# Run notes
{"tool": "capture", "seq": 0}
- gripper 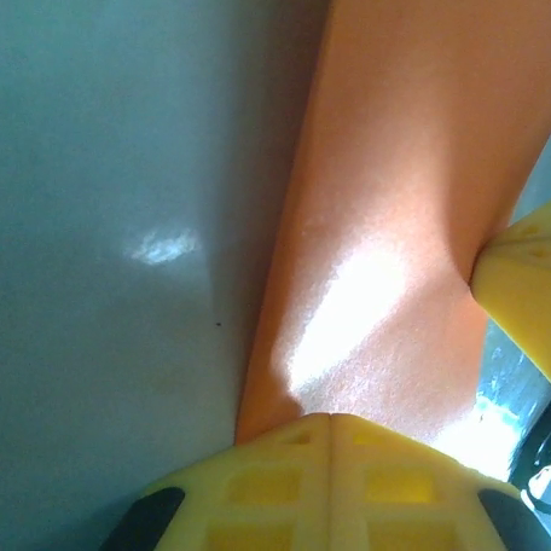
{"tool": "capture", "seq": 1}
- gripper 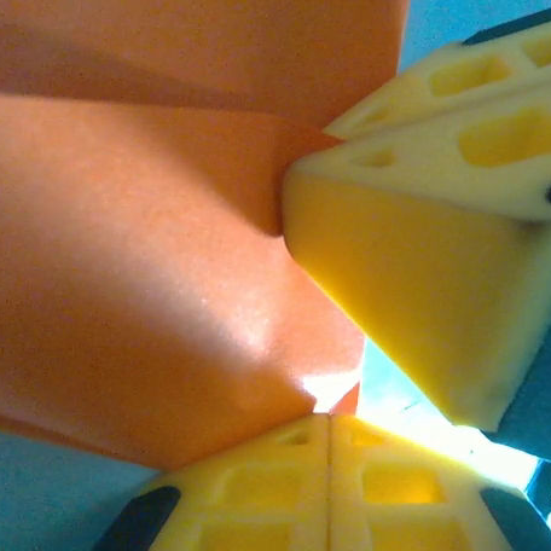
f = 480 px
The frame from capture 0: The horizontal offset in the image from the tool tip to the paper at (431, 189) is 1.9cm to the right.
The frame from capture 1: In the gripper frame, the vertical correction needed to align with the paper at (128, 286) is 4.5cm up.
